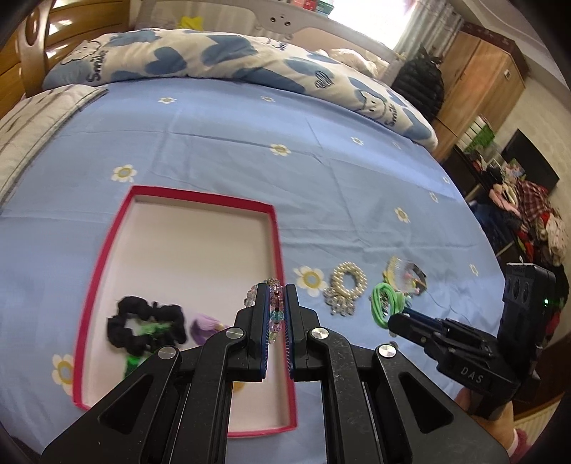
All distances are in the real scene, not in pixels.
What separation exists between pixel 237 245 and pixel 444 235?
1.946 ft

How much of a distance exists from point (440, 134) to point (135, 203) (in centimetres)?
254.7

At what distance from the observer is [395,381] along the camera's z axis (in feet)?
0.159

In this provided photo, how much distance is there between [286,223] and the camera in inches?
13.42

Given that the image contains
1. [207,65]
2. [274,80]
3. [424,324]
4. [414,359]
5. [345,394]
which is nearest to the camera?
[345,394]

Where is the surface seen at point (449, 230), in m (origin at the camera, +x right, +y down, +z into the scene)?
(0.557, -0.015, 0.544)

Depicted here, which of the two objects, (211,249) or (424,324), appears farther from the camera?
(211,249)

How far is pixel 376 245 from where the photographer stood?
0.379 m

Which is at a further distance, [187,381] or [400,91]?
[400,91]

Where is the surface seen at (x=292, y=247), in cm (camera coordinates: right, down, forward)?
(2.5, 1.7, 31.8)

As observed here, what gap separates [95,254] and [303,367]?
275 millimetres

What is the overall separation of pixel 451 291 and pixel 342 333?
0.339 meters

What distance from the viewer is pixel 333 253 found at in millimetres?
333

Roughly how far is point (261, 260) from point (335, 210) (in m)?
0.188

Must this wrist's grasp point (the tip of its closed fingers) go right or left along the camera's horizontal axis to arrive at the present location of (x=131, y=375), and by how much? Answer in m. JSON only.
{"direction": "left", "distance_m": 0.047}

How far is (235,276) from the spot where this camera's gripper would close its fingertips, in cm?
14.0

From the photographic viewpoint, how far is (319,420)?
17.4cm

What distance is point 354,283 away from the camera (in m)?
0.311

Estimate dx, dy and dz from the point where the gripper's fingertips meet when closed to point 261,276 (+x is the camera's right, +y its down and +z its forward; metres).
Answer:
(-0.017, 0.017, 0.141)

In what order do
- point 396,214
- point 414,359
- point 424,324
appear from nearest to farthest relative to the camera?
1. point 424,324
2. point 414,359
3. point 396,214

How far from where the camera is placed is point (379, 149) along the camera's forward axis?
688 millimetres

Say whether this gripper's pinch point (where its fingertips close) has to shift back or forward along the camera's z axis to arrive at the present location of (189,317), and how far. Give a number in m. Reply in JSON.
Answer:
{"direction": "forward", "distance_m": 0.081}

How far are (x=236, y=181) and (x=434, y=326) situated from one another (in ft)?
1.141

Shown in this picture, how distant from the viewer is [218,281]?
0.250 meters

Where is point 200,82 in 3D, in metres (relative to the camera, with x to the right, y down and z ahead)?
(-0.258, -0.524, 0.590)

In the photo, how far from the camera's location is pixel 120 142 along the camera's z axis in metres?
0.329

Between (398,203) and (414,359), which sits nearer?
(414,359)
